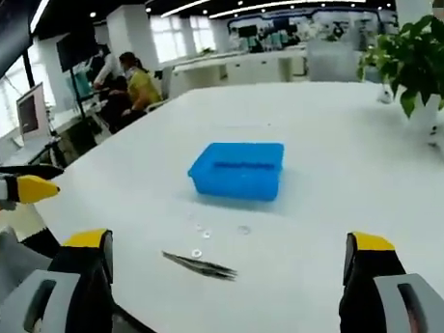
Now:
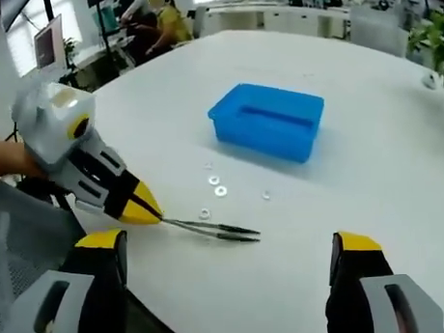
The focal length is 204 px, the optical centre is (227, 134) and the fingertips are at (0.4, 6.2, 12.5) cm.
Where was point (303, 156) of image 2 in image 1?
[272, 195]
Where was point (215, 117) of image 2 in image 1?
[194, 175]
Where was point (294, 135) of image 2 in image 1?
[262, 179]
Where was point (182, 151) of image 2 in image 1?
[168, 206]
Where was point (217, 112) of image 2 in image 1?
[195, 170]
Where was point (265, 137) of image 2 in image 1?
[237, 185]
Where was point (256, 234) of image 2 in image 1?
[234, 272]
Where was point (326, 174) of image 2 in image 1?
[295, 205]
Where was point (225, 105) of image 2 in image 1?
[201, 164]
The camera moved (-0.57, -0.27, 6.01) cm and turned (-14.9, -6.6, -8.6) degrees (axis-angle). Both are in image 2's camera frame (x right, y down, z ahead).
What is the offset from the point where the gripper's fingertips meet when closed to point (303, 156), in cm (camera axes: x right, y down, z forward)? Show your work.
Same point in image 1: (272, 195)
Lens distortion: too large to triangulate
Depth: about 27.6 cm
Right of the camera: about 10.8 cm
Down from the camera: about 3.2 cm
From the fingertips = (right, down, depth) - fingertips = (10.8, 3.2, 27.6) - (0.4, 6.2, 12.5) = (10.4, -3.0, 15.1) cm
Between the fingers? no
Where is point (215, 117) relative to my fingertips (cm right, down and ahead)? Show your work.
Same point in image 1: (194, 175)
Lens distortion: small
Corrected for the turn = (194, 175) rotated by (14.9, 6.6, 8.6) degrees = (216, 118)
Shift in x = 216 - 215 = 1 px, too small to triangulate
Depth: about 31.5 cm
Right of the camera = (x - centre x) * depth / focal length = (215 - 227) * 31.5 / 204 = -1.9 cm
Down from the camera = (y - centre y) * depth / focal length = (117 - 134) * 31.5 / 204 = -2.6 cm
From the fingertips = (right, down, depth) - fingertips = (-1.9, -2.6, 31.5) - (0.4, 6.2, 12.5) = (-2.3, -8.8, 19.0) cm
Between the fingers? no
